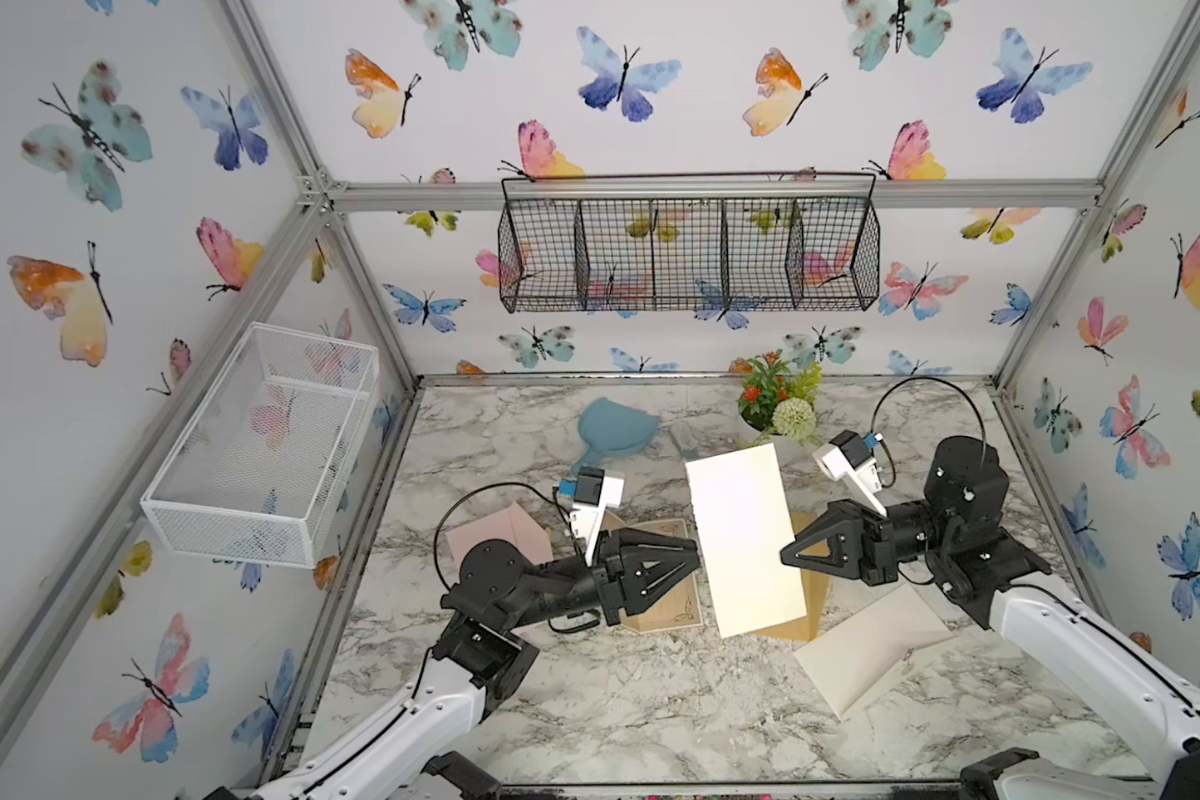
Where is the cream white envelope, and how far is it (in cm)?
(843, 663), 88.2 cm
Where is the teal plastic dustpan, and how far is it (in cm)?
(607, 425), 116.6 cm
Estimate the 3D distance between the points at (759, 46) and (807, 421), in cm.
51.4
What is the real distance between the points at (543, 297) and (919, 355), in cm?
73.5
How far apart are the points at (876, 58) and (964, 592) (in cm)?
69.8
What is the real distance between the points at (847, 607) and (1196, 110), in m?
0.802
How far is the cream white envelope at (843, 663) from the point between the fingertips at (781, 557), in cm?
33.2
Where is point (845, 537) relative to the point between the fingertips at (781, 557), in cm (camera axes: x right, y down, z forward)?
6.4, -2.3, -0.7
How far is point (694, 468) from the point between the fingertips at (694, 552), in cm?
8.7
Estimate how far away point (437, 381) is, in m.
1.269
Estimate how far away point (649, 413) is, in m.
1.194
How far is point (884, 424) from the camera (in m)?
1.169
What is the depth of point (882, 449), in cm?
64.5
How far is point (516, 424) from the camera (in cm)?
117.6
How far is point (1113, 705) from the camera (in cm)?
47.6
